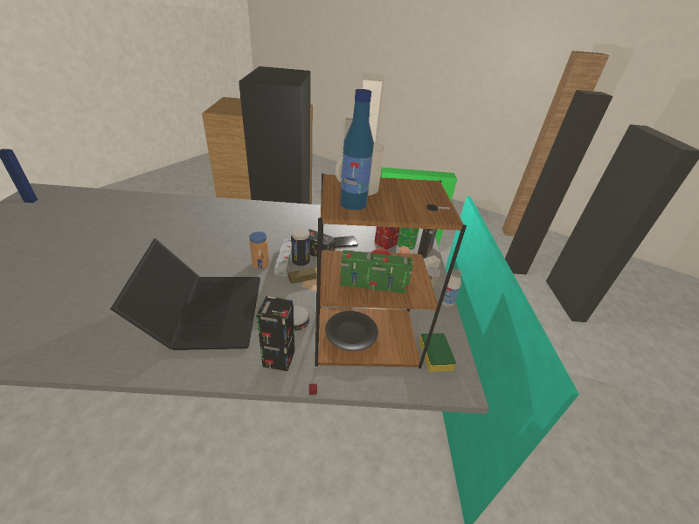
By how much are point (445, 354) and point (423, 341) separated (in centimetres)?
7.4

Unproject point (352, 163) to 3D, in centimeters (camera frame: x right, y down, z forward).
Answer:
(0.6, -19.5, 70.2)

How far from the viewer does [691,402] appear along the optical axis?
204.5 cm

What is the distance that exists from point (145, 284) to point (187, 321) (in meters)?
0.164

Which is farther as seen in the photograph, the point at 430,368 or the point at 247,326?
the point at 247,326

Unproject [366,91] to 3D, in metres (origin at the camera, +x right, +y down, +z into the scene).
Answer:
(0.031, -0.312, 0.646)

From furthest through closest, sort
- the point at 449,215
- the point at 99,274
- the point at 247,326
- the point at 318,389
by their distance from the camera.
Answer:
the point at 99,274
the point at 247,326
the point at 318,389
the point at 449,215

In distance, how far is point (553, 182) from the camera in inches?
94.96

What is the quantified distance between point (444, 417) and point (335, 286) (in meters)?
1.301

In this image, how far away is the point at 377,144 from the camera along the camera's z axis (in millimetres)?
815

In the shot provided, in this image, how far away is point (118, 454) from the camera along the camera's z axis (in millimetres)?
1601

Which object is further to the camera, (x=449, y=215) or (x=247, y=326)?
(x=247, y=326)

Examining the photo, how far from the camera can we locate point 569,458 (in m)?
1.734

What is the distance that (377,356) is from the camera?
104.3cm

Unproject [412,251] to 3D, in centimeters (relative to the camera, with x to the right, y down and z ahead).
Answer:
(26.2, -4.2, 146.7)

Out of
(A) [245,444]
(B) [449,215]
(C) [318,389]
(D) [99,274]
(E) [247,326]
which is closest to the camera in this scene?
(B) [449,215]

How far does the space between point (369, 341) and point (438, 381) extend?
0.743ft

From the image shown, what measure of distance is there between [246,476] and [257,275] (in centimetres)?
94.2

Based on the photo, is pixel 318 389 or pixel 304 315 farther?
pixel 304 315

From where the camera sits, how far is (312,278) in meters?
1.310

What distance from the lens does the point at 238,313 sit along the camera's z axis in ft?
3.743

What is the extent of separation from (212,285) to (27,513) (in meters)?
1.229

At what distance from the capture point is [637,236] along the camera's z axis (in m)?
2.065
